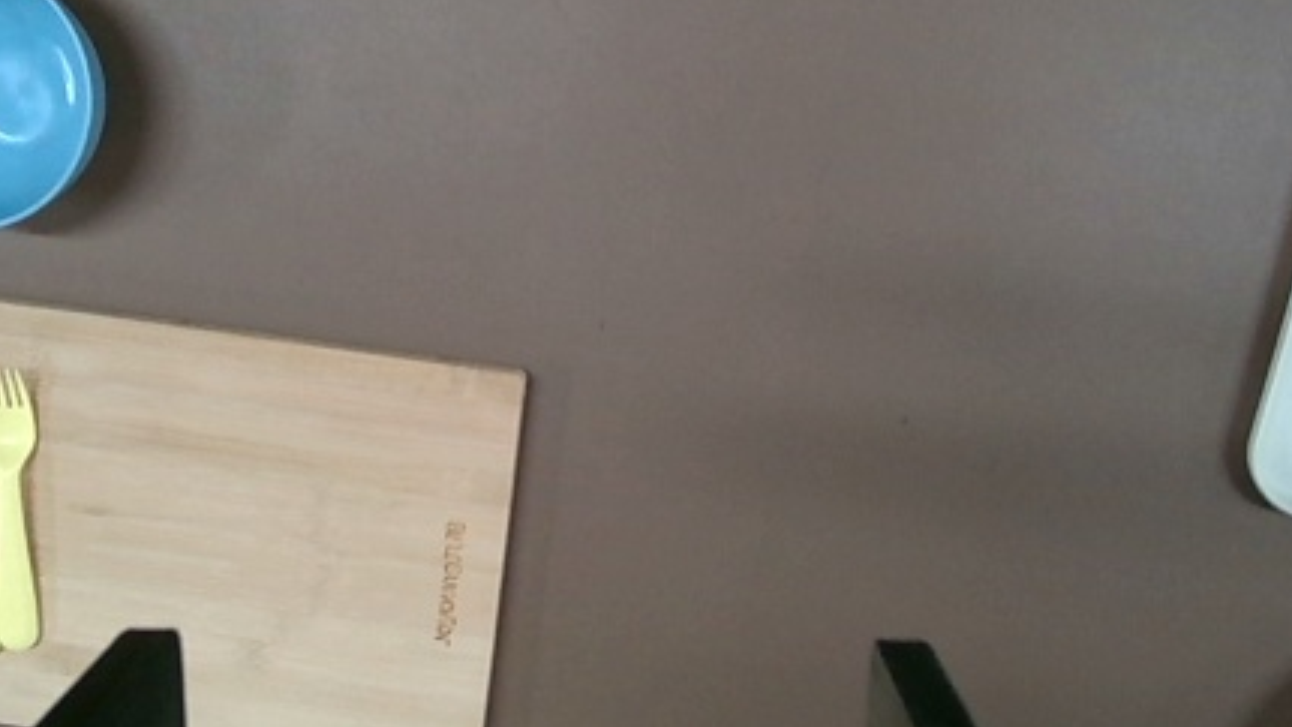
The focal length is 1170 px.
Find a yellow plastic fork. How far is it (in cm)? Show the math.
Position in the image: (13, 425)
Endpoints: (10, 370), (19, 649)
Size in the image = sqrt((19 - 10)^2 + (649 - 370)^2) = 279 px
Real size ≈ 15.4 cm
Distance = focal length * real size / size in the image = 1170 * 15.4 / 279 = 64.6 cm
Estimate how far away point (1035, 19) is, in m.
0.591
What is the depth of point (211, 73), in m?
0.610
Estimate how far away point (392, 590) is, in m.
0.625
